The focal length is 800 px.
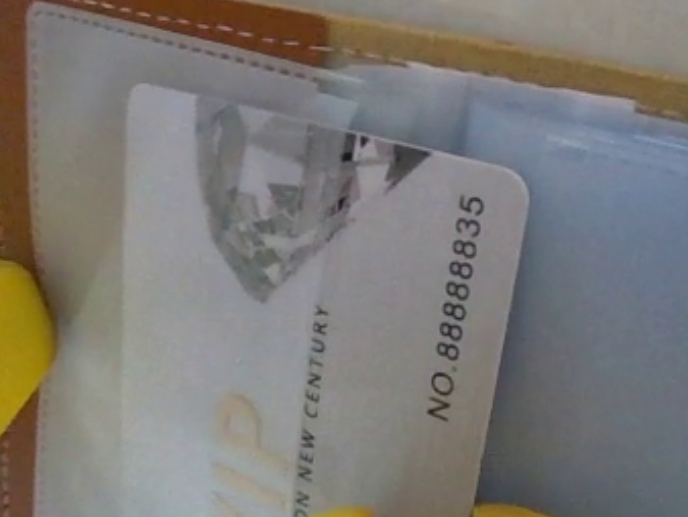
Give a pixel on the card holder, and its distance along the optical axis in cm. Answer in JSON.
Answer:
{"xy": [5, 125], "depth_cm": 12.0}

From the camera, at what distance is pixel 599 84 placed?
76 mm

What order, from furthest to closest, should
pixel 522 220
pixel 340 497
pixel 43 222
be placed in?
pixel 43 222, pixel 340 497, pixel 522 220

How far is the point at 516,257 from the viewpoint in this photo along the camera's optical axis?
80mm

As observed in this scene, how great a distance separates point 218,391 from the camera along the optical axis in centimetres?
10.7

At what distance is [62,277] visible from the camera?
12.2 cm

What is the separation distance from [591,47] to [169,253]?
0.059 metres

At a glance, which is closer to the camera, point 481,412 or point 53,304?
point 481,412

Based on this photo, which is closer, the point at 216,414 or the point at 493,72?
the point at 493,72

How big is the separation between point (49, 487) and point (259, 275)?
0.064 metres

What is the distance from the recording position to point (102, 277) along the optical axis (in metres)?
0.117

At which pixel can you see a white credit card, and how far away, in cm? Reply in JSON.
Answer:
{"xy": [357, 310], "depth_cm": 9.2}

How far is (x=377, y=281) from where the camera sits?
0.089 meters

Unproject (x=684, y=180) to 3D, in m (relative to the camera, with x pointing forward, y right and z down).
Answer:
(0.072, 0.032, -0.007)

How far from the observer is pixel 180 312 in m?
0.108

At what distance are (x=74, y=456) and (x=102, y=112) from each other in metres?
0.056

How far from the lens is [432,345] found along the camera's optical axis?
8.7 centimetres

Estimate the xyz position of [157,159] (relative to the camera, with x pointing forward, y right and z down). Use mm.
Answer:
(105, -24, -13)

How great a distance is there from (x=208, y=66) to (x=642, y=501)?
0.070m
